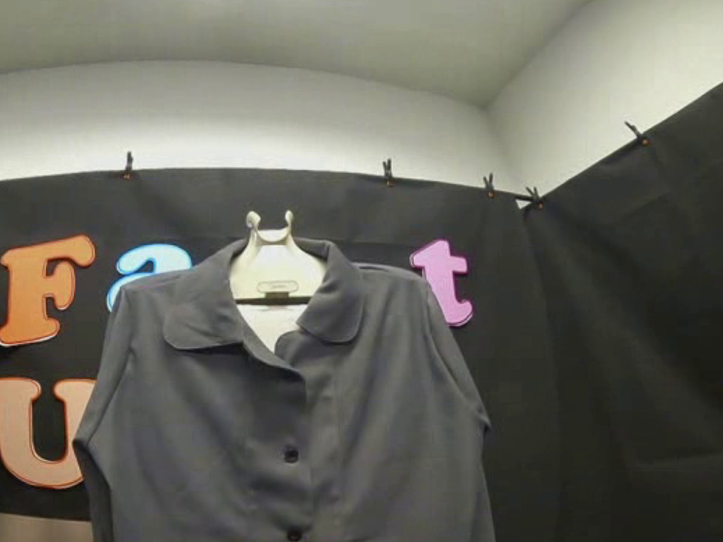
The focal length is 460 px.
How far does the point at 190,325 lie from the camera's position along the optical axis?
505 mm

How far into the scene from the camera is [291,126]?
7.314ft

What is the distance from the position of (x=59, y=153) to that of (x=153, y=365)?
1912 mm

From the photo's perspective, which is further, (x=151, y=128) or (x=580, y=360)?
(x=151, y=128)

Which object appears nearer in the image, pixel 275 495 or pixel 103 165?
pixel 275 495

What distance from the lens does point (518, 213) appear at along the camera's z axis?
1.64 metres

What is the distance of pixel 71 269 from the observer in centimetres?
109.9

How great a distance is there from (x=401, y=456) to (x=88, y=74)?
105.09 inches

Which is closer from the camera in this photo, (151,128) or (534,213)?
(534,213)

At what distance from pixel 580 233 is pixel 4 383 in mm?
1853

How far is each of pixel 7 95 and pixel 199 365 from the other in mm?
2559

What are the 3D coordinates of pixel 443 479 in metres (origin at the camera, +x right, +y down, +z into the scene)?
(0.104, 0.263, 0.464)

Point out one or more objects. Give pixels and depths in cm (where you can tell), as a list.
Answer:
- pale hanger (273, 265)
- dark grey button-front shirt (289, 446): 46.1 cm

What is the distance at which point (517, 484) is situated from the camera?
118.0cm

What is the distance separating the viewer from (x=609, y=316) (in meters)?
1.28

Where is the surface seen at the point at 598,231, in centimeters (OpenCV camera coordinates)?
(79.3, -18.9, 138.3)

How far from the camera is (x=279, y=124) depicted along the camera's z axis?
2210 millimetres

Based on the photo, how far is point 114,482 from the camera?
1.225 feet
